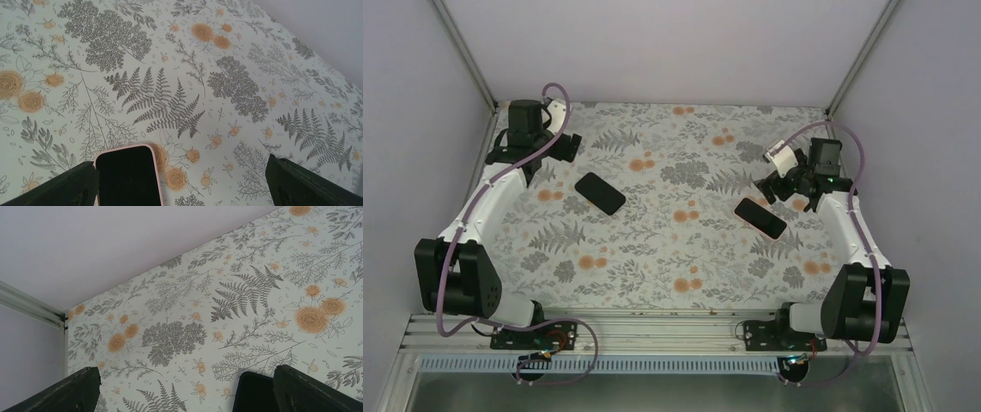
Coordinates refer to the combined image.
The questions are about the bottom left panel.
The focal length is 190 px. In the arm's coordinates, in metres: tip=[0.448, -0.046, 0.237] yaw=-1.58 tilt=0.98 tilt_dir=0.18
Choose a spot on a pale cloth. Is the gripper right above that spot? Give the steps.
Pale cloth: pixel (239, 292)
Where the gripper would land: (226, 400)
Error right in the image ≈ 0.048 m
Error up in the image ≈ 0.188 m
Image right, in the arm's axes = (cos(yaw), sin(yaw)) = (cos(-1.58), sin(-1.58)) = (-0.009, -1.000)
Image up, in the arm's axes = (-sin(yaw), cos(yaw)) = (1.000, -0.009)
Move = error right × image right + error up × image up = 0.048 × (-0.009, -1.000) + 0.188 × (1.000, -0.009) = (0.188, -0.050) m
Goal = tip + move = (0.448, -0.046) + (0.188, -0.050) = (0.636, -0.096) m
Distance to move = √(0.188² + (-0.050)²) = 0.195 m
Lined up (within 0.02 m)? 0.195 ≥ 0.02, so no
